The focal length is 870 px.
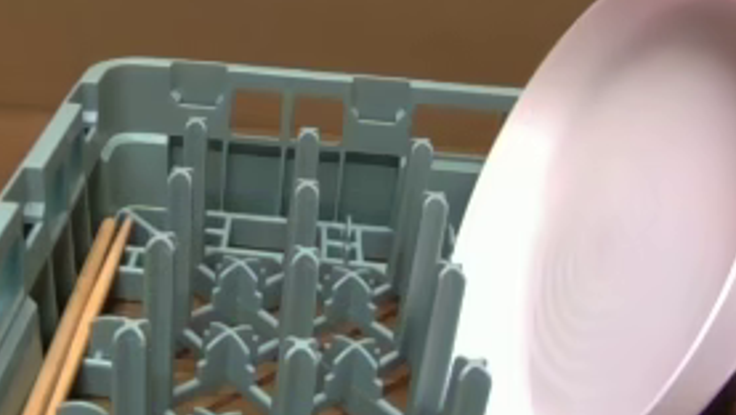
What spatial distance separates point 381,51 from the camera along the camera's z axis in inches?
23.46

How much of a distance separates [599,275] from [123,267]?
22.1cm

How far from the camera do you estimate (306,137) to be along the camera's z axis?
1.443 feet

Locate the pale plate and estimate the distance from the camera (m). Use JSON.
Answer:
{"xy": [636, 211], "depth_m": 0.305}

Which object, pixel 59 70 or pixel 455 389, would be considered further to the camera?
pixel 59 70

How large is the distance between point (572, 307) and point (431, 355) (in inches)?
2.05

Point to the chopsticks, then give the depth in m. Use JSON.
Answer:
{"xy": [51, 384], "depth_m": 0.324}

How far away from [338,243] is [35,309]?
0.186 meters

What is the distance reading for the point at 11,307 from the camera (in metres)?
0.295

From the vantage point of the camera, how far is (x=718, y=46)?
0.291 m

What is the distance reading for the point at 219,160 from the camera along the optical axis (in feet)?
1.504

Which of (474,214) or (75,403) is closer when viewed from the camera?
(75,403)

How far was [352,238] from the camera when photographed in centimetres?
46.8

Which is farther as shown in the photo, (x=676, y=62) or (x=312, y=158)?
(x=312, y=158)

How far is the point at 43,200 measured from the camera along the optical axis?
1.073 ft

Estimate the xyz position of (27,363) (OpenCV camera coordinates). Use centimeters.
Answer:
(-12.8, 5.9, 31.2)

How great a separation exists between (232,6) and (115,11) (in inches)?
3.21

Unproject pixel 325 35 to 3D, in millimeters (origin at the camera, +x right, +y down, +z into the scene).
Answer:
(-30, -117, 588)

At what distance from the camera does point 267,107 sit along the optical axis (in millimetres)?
473
